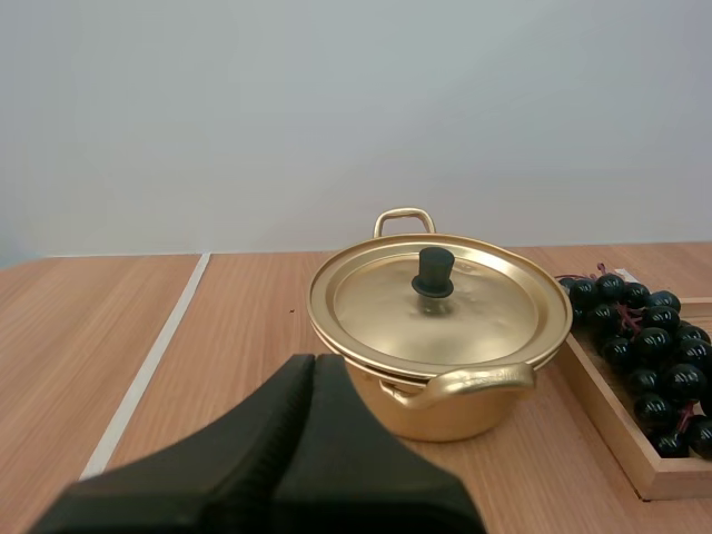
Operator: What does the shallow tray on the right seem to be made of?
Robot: Light-coloured wood
Operator: Please tell me the depth of point (304, 229) as seen from the camera. Measure in m.
Robot: 0.479 m
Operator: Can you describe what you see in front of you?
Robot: A gold-coloured pot with its lid on sits on a light wooden surface, in front of a plain pale wall. To its right is a shallow wooden tray holding a bunch of dark, shiny grapes. A white line runs along the surface on the left, and my dark gripper is in the foreground.
Operator: Which is further off, the pot @ (439, 367) or the black knob @ (435, 272)?
Robot: the black knob
Operator: What's the distance between point (70, 97) and the black knob @ (435, 272) in m?
Robot: 0.377 m
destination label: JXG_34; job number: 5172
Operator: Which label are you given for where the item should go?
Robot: The destination label is JXG_34.
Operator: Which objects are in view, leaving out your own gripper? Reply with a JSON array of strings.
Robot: ["gold pot with lid", "bunch of dark grapes", "wooden tray", "wooden table"]
